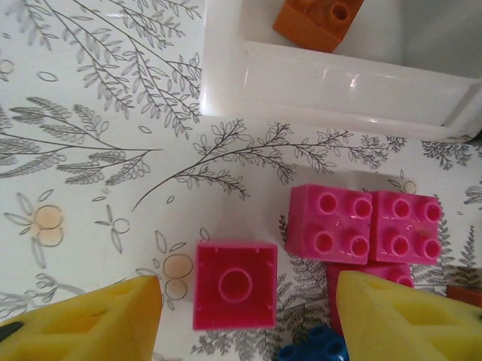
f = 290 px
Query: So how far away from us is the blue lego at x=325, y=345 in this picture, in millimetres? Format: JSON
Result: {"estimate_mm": 121}
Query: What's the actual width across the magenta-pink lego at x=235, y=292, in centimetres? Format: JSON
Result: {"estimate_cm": 3.0}
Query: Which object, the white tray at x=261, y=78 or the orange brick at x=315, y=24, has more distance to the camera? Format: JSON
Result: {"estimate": "orange brick"}
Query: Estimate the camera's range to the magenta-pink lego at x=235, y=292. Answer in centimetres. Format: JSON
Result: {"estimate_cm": 11.3}
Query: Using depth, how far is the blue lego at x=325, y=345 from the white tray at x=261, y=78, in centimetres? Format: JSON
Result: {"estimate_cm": 11.0}
